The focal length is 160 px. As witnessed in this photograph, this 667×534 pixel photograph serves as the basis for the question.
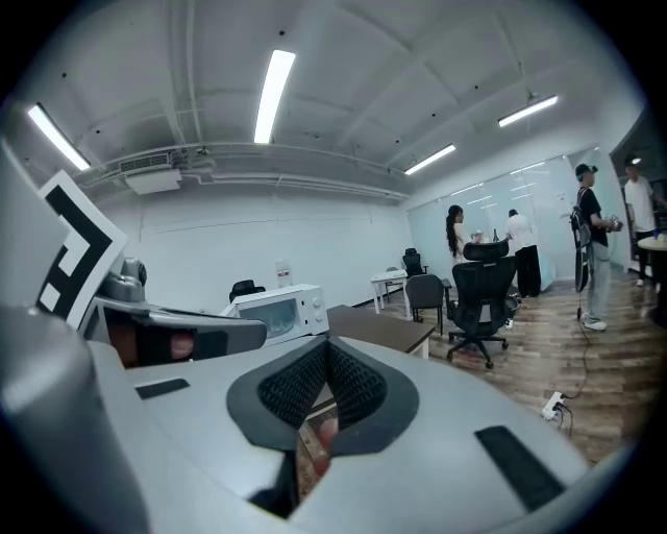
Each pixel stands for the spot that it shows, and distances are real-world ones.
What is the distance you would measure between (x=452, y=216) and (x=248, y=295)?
6.889ft

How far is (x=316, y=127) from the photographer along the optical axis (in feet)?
8.080

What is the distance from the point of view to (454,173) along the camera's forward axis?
2951mm

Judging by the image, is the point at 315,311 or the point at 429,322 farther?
the point at 429,322

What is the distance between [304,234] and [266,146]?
1.786 meters

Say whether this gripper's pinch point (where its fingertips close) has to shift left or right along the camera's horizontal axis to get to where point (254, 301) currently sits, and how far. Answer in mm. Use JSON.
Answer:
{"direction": "left", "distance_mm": 339}

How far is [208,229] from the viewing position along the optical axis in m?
2.319

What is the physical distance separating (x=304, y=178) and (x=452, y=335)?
10.473ft

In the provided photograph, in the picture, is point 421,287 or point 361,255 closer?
point 421,287

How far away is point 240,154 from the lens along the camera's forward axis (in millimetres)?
2124

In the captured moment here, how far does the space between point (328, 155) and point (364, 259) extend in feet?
7.902

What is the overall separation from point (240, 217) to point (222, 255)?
743 millimetres

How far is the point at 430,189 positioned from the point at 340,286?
3507mm

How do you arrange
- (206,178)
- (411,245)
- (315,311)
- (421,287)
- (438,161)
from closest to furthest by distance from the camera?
(315,311) → (421,287) → (206,178) → (438,161) → (411,245)

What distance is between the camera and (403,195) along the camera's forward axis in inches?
154.20

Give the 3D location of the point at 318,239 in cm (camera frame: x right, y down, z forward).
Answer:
(-25.6, -50.9, 322.2)

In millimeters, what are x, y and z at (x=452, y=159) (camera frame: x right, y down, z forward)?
(2996, -2580, 2884)

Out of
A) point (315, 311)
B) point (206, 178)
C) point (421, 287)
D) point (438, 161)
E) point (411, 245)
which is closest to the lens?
point (315, 311)

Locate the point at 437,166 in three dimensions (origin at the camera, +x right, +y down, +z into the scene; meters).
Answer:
(2.777, -2.552, 3.285)

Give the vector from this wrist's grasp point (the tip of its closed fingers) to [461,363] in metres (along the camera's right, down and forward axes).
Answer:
(1.213, 0.867, 0.966)

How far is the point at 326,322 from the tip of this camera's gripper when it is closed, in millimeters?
741

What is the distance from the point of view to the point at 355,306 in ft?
11.382

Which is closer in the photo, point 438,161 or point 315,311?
point 315,311

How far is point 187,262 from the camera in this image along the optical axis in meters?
2.107

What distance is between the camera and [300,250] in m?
3.024

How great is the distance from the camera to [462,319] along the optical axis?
1063mm

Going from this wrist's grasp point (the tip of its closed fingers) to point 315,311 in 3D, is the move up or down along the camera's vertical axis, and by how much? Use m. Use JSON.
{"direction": "down", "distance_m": 0.185}
